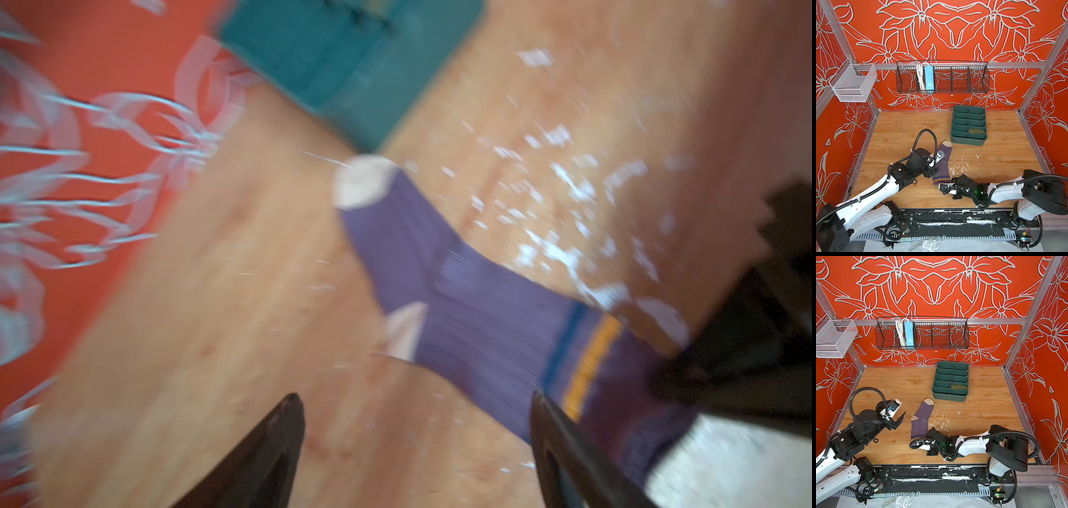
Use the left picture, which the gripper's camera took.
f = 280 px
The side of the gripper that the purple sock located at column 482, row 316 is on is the right.
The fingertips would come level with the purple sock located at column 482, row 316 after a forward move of 11cm.
